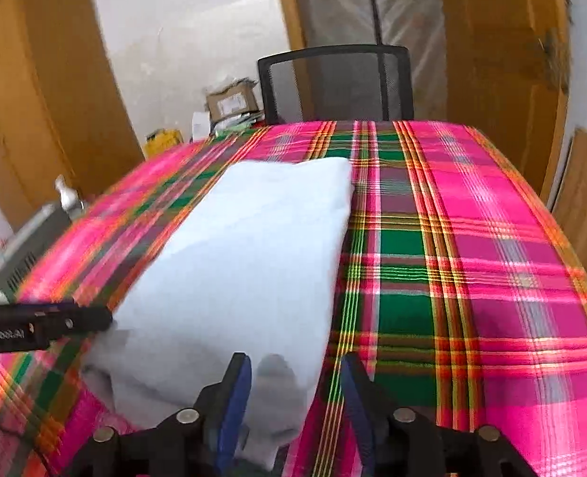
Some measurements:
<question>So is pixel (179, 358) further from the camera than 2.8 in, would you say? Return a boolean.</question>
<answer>true</answer>
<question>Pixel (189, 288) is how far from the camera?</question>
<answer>Roughly 0.167 m.</answer>
